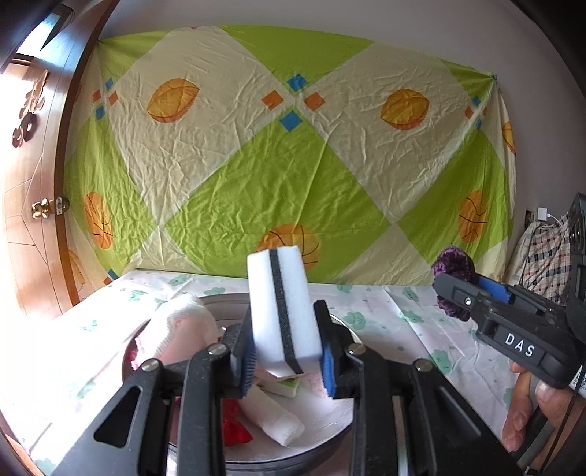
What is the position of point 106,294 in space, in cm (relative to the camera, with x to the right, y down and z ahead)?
(-41.7, 10.2, 38.7)

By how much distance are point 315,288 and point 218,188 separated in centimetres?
32.2

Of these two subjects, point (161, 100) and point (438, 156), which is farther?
point (438, 156)

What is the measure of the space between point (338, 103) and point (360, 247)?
0.34 metres

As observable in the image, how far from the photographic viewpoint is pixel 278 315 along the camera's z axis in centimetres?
9.1

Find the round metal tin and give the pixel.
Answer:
(340, 431)

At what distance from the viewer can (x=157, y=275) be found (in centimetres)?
52.8

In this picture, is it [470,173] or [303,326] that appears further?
[470,173]

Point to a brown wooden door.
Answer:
(33, 204)

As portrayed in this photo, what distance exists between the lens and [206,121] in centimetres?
41.9

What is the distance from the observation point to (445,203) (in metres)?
0.49

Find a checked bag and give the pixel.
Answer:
[545,256]

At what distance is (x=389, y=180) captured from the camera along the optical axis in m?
0.46

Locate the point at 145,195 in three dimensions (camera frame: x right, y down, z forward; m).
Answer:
(-0.350, -0.136, 0.463)

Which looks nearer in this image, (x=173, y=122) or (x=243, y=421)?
(x=243, y=421)

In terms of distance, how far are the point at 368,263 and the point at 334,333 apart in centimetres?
49.4

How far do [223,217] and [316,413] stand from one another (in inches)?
16.49

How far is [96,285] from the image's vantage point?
581mm

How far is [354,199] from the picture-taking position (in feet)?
1.54

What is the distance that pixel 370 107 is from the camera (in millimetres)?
409
